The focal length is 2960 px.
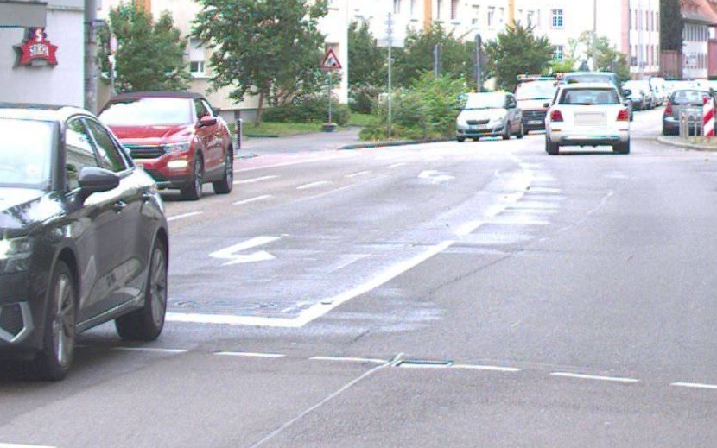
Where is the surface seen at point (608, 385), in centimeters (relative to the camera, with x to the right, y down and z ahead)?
(138, 89, 1632)

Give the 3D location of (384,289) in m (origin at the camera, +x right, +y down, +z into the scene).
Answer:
(0.21, 0.52, 23.85)

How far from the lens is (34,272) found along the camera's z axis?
15.0m

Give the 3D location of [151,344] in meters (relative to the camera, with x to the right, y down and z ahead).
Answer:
(-1.25, 0.73, 18.13)

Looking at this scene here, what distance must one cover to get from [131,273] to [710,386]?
3.27 meters

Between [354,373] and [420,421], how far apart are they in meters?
2.46

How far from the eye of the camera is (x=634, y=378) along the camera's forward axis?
16746 mm

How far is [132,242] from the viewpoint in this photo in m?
16.3

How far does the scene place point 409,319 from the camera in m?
20.8

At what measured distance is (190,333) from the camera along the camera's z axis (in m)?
18.2

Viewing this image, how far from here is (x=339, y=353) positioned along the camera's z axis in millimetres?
17893

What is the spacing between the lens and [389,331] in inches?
780

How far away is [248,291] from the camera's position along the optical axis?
76.8 feet

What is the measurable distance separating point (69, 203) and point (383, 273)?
10519 millimetres

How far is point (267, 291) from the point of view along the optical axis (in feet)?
77.0

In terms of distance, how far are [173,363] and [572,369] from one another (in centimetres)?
232
